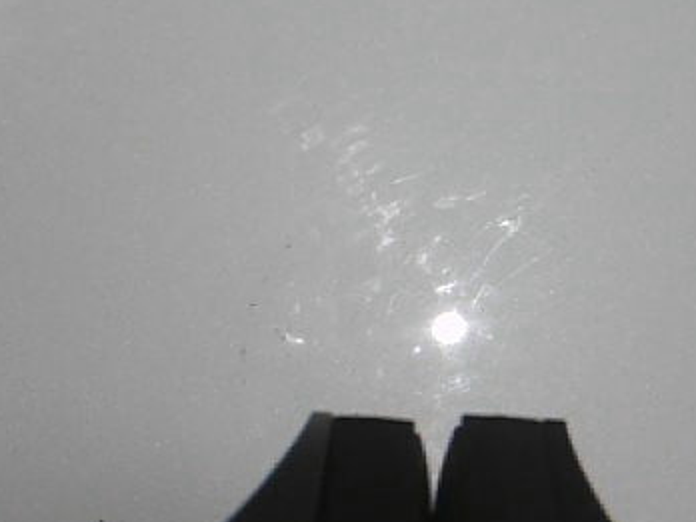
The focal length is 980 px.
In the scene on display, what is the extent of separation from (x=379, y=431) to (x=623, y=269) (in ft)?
0.876

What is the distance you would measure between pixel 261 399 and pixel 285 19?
200 millimetres

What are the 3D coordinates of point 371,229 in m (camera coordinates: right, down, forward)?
(0.009, -0.013, 0.394)

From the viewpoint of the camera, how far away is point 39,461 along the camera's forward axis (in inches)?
14.37

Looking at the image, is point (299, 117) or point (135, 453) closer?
point (135, 453)

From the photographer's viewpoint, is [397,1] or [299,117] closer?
[299,117]

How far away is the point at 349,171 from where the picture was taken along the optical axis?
16.25 inches

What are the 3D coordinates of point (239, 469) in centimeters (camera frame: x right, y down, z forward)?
(-3.8, 7.2, 34.6)

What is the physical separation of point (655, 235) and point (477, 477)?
0.285 m

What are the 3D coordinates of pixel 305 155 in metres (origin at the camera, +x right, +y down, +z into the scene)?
(-0.018, -0.045, 0.422)

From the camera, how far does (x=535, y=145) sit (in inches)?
15.80

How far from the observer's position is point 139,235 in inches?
16.37

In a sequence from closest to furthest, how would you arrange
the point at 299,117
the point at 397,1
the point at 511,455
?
the point at 511,455, the point at 299,117, the point at 397,1

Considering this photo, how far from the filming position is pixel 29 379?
0.386 meters

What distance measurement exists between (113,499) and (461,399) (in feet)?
0.411

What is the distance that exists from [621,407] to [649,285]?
51 millimetres

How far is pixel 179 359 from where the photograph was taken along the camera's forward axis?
377 mm

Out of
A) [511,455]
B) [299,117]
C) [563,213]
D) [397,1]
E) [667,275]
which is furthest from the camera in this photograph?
[397,1]

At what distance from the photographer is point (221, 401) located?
14.30 inches

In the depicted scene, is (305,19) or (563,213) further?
(305,19)

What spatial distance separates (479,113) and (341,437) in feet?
1.059

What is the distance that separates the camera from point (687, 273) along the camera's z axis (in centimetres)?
35.3

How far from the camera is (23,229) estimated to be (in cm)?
43.0
